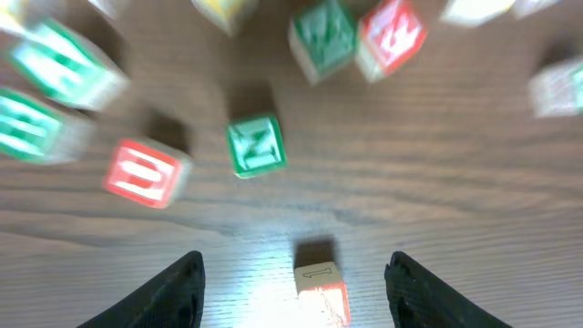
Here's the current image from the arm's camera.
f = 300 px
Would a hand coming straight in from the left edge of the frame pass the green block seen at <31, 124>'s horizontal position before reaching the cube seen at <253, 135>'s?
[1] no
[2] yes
[2]
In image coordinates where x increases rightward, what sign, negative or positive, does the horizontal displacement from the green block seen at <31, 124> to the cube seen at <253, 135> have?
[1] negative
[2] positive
[2]
